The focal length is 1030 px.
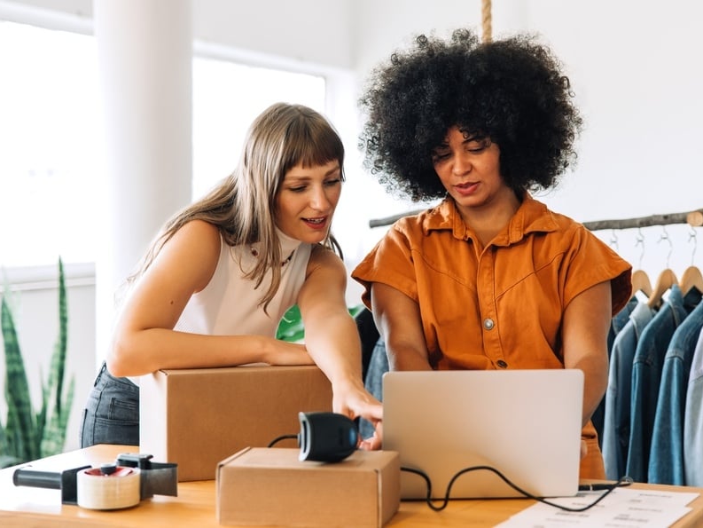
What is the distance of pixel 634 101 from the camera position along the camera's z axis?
4.00m

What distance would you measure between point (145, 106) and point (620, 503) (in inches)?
86.1

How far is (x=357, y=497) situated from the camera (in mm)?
1431

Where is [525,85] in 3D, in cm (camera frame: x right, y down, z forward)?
(37, -38, 217)

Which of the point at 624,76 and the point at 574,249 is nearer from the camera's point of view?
the point at 574,249

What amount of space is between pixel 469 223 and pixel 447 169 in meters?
0.14

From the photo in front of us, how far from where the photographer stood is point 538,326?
2.03m

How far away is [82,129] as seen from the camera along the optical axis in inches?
163

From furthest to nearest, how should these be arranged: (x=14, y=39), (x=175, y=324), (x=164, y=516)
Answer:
(x=14, y=39) > (x=175, y=324) > (x=164, y=516)

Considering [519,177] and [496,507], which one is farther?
[519,177]

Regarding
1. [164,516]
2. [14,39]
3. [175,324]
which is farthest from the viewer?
[14,39]

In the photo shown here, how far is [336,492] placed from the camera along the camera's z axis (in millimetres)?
1437

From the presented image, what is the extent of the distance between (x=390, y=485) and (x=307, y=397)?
39cm

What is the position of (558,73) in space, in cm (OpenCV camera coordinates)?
(46, -42, 227)

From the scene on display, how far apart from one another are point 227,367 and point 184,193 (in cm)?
163

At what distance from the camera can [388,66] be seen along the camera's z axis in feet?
7.64

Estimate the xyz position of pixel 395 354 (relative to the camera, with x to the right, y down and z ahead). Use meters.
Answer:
(0.09, 0.18, 2.03)

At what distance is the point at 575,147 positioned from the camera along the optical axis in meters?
4.07

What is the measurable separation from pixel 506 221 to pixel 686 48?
209cm

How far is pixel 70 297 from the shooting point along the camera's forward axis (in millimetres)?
4010

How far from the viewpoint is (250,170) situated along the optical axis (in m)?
2.04

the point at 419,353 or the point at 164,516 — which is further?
the point at 419,353

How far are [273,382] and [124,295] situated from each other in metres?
0.52
